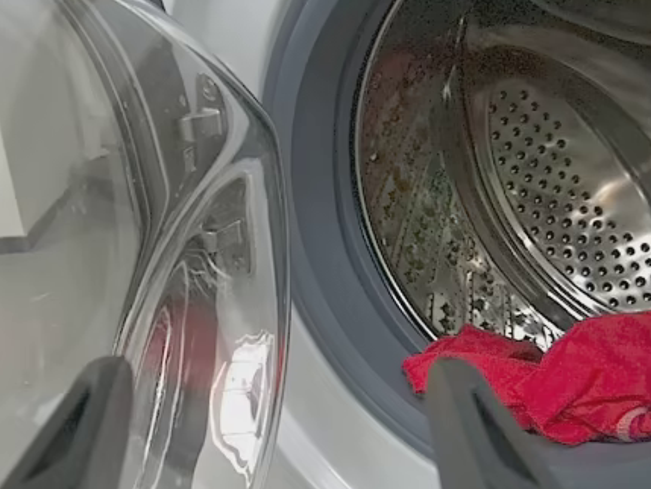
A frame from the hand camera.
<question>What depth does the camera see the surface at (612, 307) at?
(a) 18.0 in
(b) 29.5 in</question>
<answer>(b) 29.5 in</answer>
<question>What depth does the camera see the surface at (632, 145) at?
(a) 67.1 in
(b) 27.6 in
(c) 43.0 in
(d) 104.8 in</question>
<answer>(b) 27.6 in</answer>
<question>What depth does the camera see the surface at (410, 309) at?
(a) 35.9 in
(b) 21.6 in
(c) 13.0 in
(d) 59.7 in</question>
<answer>(b) 21.6 in</answer>
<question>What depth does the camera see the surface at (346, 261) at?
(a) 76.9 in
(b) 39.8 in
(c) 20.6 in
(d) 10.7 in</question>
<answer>(c) 20.6 in</answer>
